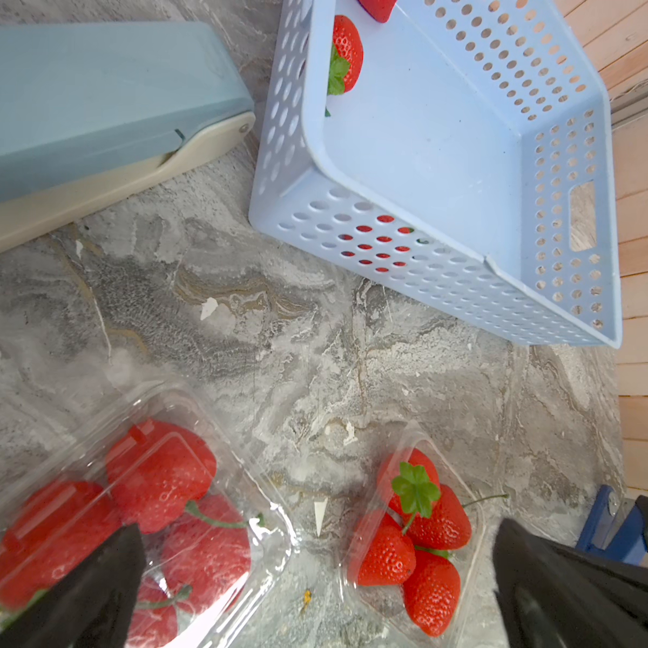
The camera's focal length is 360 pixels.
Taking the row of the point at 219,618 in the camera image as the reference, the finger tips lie above it.
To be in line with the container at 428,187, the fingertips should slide 9.5 cm right.
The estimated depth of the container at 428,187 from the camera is 30.7 cm.
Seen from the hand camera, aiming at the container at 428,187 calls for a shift up.
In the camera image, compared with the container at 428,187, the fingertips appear lower.
